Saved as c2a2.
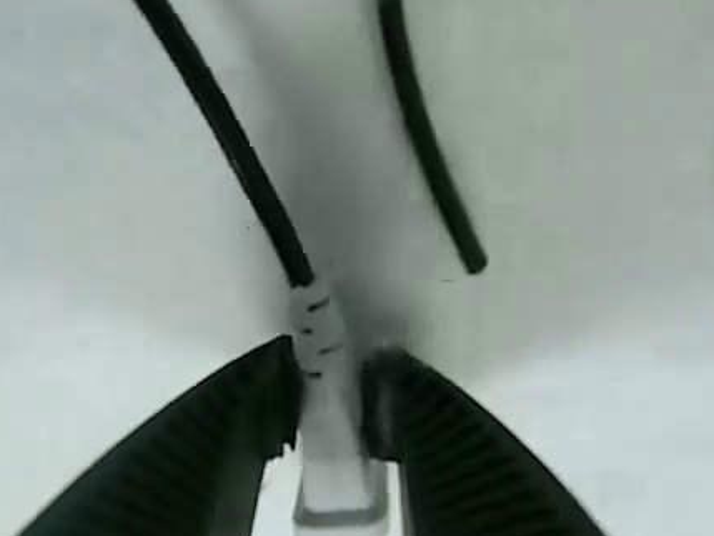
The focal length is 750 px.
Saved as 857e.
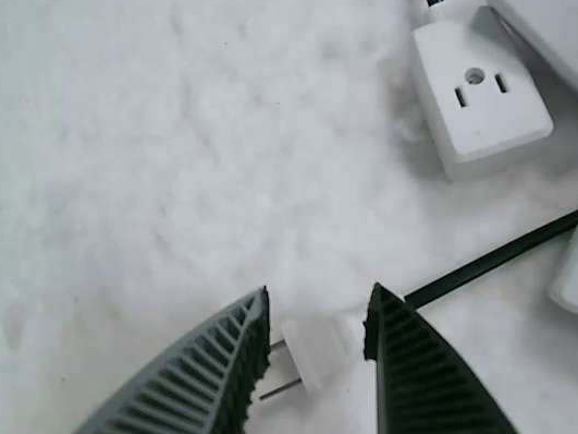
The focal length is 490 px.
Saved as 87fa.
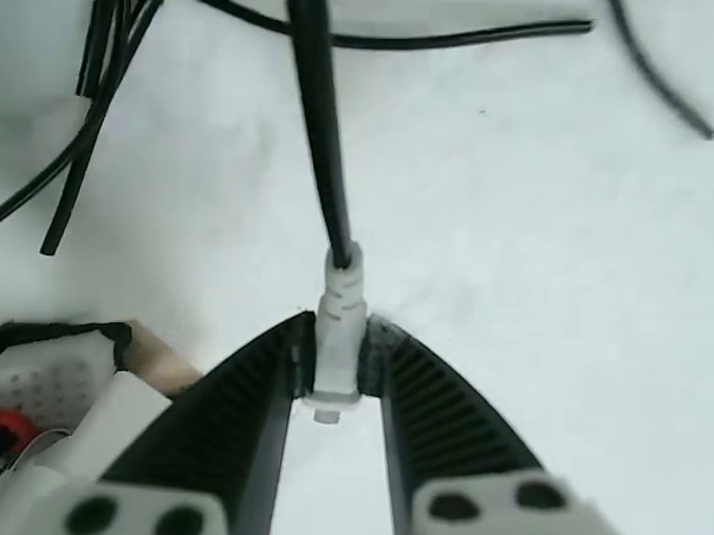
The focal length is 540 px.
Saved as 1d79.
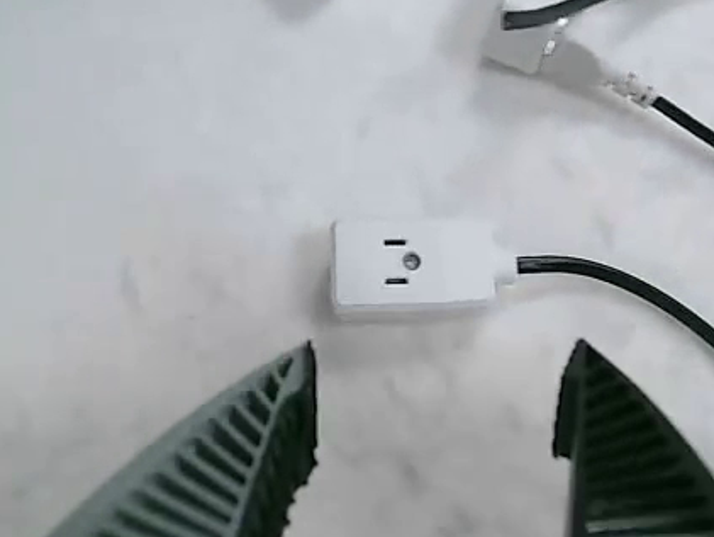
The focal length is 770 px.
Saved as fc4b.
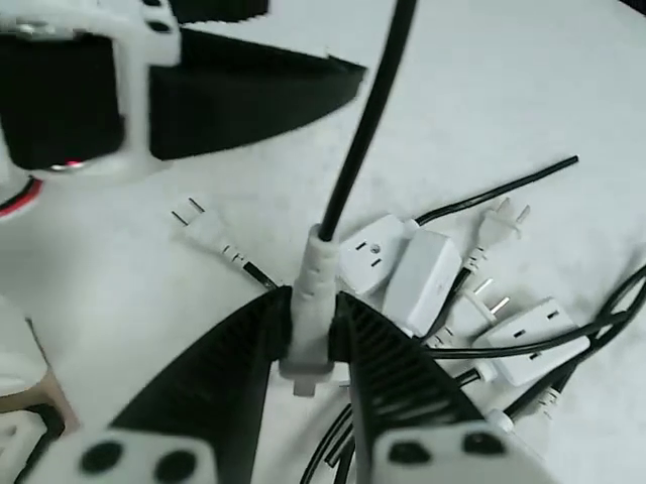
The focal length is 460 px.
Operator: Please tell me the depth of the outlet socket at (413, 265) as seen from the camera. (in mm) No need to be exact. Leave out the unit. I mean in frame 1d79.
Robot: 219
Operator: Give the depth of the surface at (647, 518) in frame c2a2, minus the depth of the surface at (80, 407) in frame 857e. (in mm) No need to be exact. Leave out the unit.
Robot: -26
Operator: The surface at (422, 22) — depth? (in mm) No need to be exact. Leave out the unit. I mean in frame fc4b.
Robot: 380
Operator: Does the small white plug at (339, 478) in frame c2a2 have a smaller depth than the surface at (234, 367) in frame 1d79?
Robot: Yes
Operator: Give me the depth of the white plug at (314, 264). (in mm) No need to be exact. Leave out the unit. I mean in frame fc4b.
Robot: 117
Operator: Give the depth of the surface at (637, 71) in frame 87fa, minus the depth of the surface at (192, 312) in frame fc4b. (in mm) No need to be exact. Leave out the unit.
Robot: -87
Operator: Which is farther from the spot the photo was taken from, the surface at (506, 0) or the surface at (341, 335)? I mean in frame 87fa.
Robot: surface at (506, 0)
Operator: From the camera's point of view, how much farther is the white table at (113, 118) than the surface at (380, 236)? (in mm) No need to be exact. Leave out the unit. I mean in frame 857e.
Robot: 33
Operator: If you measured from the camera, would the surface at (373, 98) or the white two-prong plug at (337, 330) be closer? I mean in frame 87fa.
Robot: white two-prong plug at (337, 330)
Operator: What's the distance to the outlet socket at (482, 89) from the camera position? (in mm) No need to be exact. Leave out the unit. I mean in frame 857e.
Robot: 133
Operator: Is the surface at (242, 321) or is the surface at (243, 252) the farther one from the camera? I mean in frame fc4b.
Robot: surface at (243, 252)
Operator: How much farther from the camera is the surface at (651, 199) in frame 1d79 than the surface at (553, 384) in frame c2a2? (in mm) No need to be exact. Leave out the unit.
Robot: 102
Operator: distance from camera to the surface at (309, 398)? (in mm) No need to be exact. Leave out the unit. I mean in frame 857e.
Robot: 141
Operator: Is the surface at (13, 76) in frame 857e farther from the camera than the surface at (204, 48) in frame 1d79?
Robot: No
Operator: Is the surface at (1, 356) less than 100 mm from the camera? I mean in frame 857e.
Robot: No
